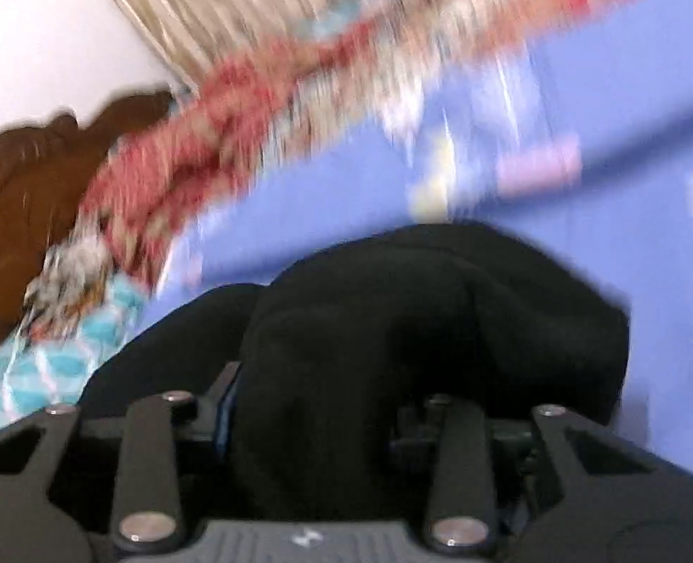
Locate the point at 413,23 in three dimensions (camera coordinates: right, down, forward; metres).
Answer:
(0.122, -0.439, 0.829)

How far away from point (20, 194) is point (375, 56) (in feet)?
3.032

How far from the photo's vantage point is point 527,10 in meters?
0.523

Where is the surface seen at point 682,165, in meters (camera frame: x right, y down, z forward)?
(0.270, -0.087, 0.353)

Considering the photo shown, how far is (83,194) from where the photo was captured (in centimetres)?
121.5

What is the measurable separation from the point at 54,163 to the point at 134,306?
0.575 meters

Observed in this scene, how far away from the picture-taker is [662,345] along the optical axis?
26.4 cm

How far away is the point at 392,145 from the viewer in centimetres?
61.0

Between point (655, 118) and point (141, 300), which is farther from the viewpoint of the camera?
point (141, 300)

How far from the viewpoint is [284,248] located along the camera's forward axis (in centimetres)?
69.1

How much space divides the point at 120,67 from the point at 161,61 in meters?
0.136

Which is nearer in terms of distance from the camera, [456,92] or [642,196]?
[642,196]

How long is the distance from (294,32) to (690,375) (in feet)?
4.450

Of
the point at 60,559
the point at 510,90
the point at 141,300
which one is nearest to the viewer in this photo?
the point at 60,559

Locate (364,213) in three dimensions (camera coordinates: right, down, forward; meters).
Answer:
(0.021, -0.077, 0.604)

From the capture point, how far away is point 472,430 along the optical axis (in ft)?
0.276

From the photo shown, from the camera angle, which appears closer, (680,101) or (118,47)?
(680,101)

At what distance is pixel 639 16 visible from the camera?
40.4 centimetres

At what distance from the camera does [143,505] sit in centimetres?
6.0

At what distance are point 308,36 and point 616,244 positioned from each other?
1.108 m

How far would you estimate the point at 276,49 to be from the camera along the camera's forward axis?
120.0 centimetres

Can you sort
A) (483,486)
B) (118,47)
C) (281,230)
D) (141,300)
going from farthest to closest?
1. (118,47)
2. (141,300)
3. (281,230)
4. (483,486)

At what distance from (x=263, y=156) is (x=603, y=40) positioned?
2.001 feet
